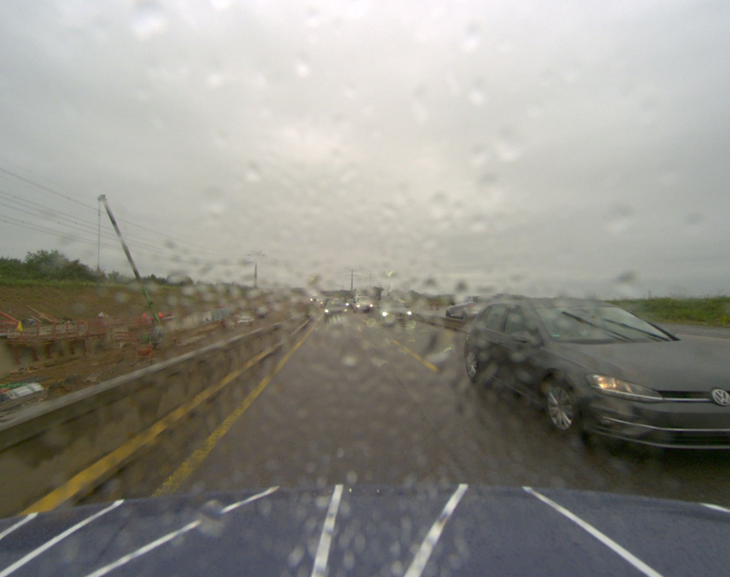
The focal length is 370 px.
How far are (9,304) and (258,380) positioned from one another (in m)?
50.8

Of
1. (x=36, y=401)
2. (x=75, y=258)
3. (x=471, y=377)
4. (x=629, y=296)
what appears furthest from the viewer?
(x=75, y=258)

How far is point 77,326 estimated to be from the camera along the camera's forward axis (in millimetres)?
41368

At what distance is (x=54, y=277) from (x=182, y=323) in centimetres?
2335

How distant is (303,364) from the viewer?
9496 millimetres

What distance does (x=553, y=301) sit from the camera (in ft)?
127

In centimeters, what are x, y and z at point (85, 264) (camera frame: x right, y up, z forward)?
(-5953, 510, 7417)

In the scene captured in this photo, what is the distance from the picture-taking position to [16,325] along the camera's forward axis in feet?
107

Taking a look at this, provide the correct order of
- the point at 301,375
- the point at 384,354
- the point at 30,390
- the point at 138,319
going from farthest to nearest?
the point at 138,319, the point at 30,390, the point at 384,354, the point at 301,375

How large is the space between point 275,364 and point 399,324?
13.1 m

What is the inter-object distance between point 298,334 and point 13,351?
34877 mm

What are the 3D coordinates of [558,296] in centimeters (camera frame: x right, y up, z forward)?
(2010, -91, 3987)

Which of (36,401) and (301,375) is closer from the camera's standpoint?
(301,375)

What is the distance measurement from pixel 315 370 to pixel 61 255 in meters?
93.0

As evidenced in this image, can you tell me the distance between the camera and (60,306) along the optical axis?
46963mm

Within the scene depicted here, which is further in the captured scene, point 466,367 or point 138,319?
point 138,319

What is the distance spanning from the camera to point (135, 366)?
102ft

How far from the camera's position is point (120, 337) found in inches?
1887

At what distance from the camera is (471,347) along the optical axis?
21.1 feet

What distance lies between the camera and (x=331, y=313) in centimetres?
2655

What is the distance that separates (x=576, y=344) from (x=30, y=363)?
157 ft

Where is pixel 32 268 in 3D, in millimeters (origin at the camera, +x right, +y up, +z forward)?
(-63111, 3758, 65234)

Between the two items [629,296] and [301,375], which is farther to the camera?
[629,296]
